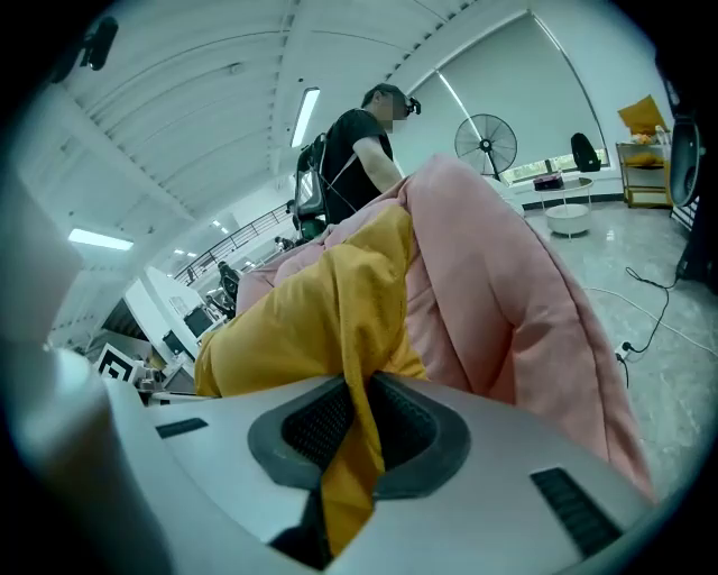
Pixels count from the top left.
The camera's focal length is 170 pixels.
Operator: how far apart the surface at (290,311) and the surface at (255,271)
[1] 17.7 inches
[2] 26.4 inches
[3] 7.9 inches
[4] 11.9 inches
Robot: [1] 17.7 inches
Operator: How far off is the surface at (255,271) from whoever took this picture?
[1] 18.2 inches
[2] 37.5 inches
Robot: [1] 18.2 inches
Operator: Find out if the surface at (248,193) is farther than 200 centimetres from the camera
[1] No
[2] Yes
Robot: [2] Yes
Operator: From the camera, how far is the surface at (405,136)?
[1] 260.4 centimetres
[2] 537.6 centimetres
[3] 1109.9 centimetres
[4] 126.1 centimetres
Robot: [1] 260.4 centimetres
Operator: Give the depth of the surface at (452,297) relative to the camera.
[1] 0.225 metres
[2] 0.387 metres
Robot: [1] 0.225 metres
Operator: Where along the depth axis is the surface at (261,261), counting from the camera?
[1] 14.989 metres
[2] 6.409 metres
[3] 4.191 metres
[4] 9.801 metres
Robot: [2] 6.409 metres
